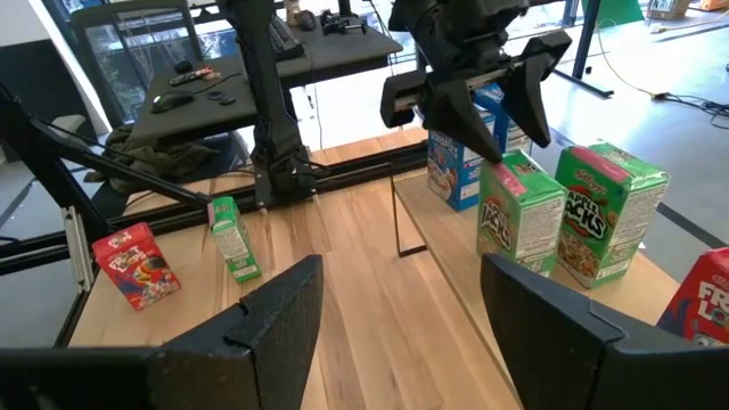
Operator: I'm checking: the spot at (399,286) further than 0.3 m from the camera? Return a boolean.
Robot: true
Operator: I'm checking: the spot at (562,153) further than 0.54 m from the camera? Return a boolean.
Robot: false
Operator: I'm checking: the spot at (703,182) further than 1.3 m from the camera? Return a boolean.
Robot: true
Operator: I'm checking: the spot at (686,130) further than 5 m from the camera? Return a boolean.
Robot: false
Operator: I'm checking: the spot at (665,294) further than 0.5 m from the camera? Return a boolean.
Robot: false
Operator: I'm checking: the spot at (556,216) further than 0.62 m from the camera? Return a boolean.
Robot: false
